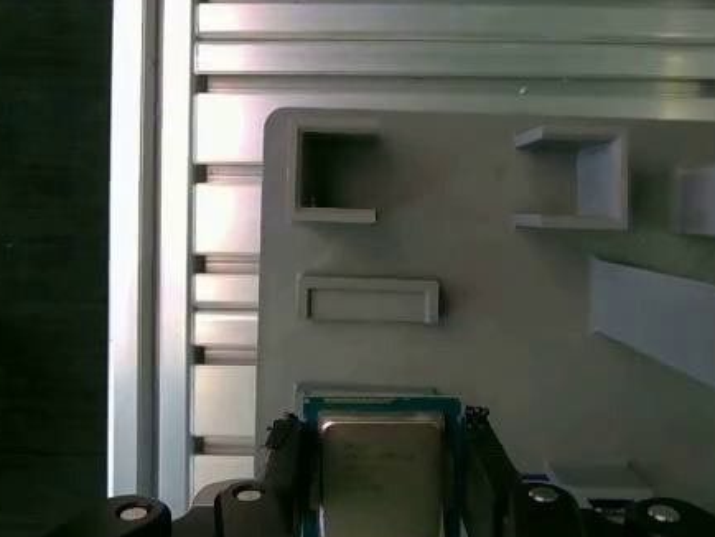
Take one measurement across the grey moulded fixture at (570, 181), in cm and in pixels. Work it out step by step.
Actual span: about 3.9 cm
Endpoints: (570, 124), (570, 228)
Apparent span = 228 - 124 = 104 px
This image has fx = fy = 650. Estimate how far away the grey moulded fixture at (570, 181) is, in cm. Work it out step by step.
Depth = focal length * actual span / apparent span = 650 * 3.9 / 104 = 24.4 cm
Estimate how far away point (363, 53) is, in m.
0.288
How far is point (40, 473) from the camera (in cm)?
113.0
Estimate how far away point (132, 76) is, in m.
0.287
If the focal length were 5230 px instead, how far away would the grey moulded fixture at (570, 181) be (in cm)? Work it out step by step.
Depth = focal length * actual span / apparent span = 5230 * 3.9 / 104 = 196.1 cm
